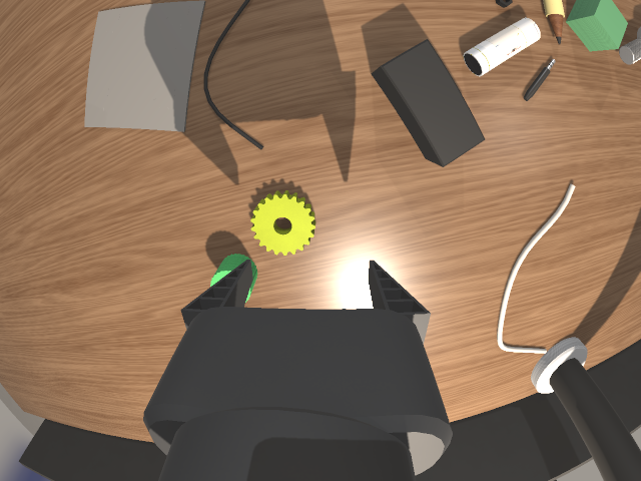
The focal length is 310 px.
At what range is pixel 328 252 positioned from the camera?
0.250 m

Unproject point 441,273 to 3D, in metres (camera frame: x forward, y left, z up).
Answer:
(0.258, -0.106, -0.029)

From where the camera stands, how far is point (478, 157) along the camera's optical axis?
217 mm

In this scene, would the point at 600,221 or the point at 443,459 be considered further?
the point at 443,459

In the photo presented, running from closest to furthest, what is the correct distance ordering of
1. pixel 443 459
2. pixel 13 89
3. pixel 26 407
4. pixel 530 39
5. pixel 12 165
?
pixel 530 39, pixel 13 89, pixel 12 165, pixel 443 459, pixel 26 407

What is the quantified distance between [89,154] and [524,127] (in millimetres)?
375

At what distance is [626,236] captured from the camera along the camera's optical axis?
0.242 metres

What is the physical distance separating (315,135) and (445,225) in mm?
126

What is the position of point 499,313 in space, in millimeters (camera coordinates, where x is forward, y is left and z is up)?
(277, -185, -75)

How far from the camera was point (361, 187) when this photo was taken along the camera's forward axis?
9.02 inches

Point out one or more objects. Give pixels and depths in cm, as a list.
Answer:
- battery (502,46): 16.4 cm
- cube (592,29): 14.3 cm
- block (429,103): 16.7 cm
- gear (279,234): 23.1 cm
- plug (538,81): 18.3 cm
- tile (143,66): 18.6 cm

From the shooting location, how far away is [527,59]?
0.182 metres

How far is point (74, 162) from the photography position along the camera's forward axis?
21.7 centimetres

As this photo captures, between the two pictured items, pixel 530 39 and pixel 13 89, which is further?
pixel 13 89

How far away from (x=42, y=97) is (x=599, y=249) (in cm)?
60.3

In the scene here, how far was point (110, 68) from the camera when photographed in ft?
0.605

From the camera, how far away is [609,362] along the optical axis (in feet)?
1.237

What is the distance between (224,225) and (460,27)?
0.243 metres
